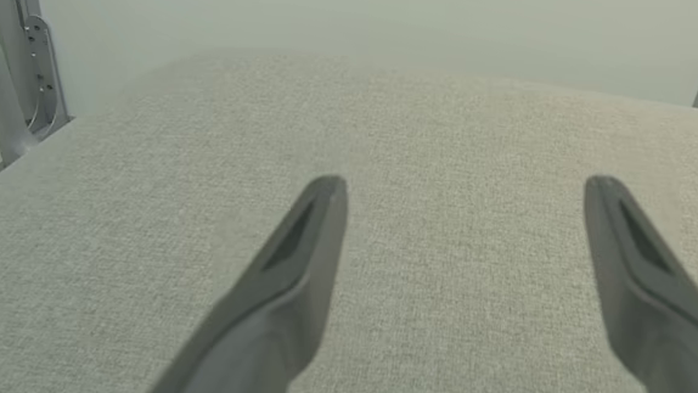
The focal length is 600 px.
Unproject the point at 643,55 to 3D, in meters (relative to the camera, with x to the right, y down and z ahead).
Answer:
(0.412, -0.198, 0.765)

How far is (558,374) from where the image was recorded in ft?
0.818

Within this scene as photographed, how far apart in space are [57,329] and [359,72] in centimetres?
32.6

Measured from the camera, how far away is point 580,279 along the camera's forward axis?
29.2 centimetres

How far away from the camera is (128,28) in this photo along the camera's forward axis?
3.016ft

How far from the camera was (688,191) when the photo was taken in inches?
14.02

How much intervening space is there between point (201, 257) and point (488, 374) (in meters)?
0.150

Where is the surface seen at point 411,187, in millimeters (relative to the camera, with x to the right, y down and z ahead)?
(39, -6, 356)

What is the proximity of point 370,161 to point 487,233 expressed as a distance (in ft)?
0.311

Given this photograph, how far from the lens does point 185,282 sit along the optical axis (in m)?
0.294

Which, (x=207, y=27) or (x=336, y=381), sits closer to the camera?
(x=336, y=381)

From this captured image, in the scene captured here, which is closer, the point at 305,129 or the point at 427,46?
the point at 305,129

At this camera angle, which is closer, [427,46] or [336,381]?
[336,381]

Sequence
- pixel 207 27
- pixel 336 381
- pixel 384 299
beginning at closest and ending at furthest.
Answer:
pixel 336 381
pixel 384 299
pixel 207 27

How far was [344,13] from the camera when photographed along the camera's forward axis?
833 millimetres

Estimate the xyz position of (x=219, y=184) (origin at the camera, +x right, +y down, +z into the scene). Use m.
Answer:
(-0.073, -0.008, 0.360)

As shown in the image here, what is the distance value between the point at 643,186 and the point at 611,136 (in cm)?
7.1

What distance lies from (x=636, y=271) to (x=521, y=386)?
186 millimetres

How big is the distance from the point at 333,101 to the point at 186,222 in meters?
0.169

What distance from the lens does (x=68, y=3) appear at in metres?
0.915

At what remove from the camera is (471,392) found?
0.245 meters

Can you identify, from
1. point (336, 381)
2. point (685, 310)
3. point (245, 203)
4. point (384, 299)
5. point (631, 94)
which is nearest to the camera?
point (685, 310)

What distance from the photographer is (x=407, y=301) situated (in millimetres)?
283
